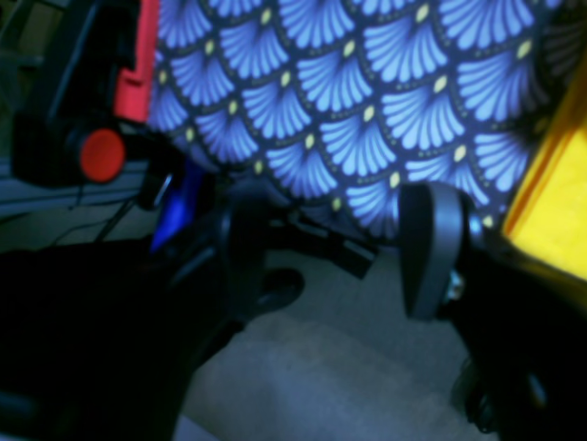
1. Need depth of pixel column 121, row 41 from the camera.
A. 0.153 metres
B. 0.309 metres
A
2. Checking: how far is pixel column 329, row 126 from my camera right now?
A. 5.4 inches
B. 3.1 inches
A
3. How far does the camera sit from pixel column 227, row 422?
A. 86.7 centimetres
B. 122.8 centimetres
B
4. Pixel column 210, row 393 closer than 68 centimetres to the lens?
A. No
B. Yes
A
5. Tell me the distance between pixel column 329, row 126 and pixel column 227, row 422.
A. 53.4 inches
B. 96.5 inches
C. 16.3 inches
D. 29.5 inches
A
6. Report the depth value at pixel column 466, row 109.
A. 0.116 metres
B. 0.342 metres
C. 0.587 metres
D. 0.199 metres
A
